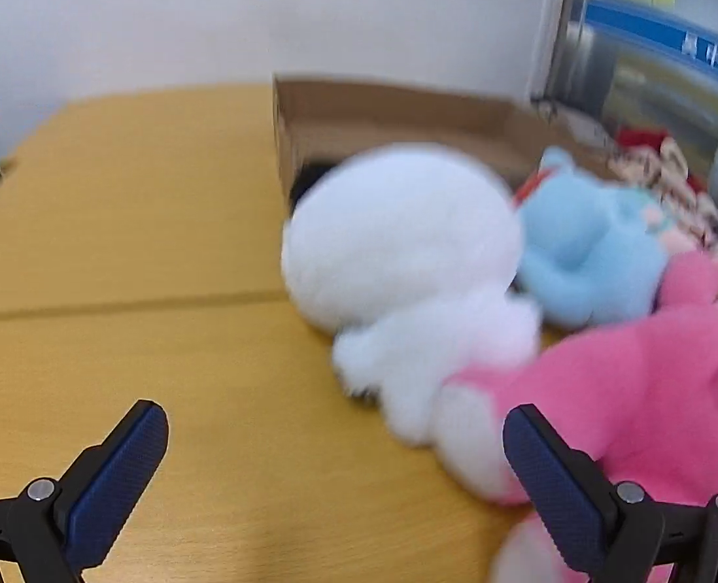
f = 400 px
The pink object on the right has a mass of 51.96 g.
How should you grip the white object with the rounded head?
Gently, around its soft body
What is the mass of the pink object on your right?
51.96 g
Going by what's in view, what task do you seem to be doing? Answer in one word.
Sorting
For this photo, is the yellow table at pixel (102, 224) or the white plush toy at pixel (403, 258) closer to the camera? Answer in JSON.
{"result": "white plush toy"}
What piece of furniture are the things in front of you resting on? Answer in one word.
Table
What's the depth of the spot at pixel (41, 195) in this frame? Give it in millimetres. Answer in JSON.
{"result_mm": 329}
